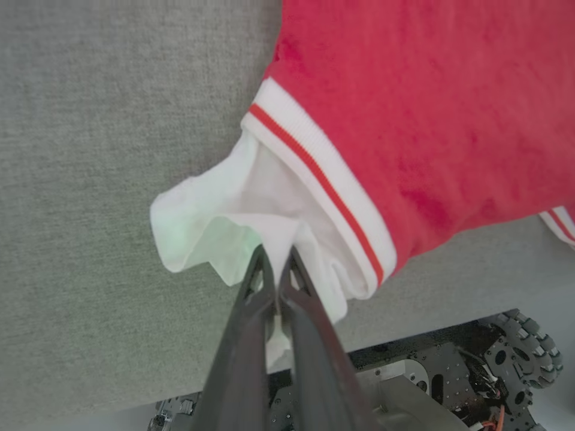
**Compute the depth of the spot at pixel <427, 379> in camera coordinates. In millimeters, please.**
450

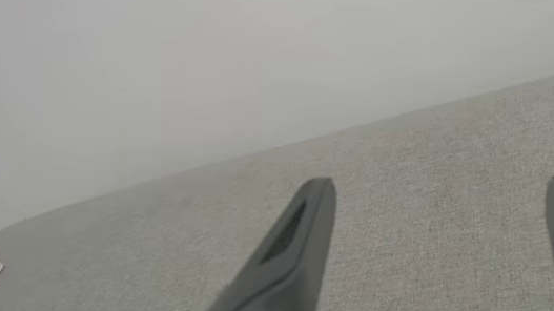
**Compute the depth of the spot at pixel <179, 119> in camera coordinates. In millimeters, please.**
749

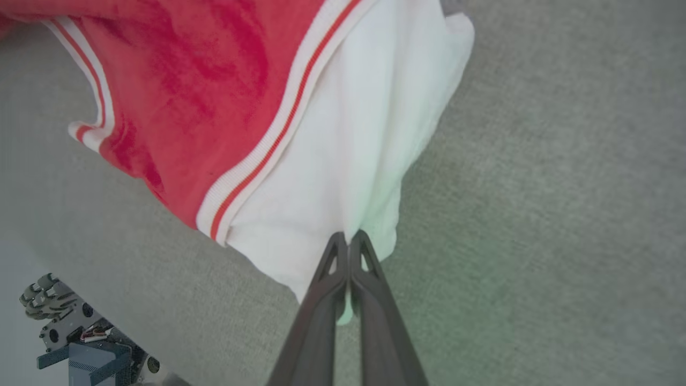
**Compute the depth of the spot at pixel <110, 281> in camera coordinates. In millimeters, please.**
166

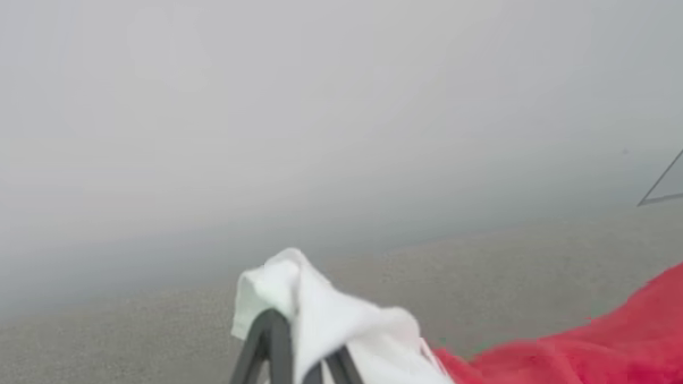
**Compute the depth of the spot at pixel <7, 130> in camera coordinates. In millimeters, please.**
441

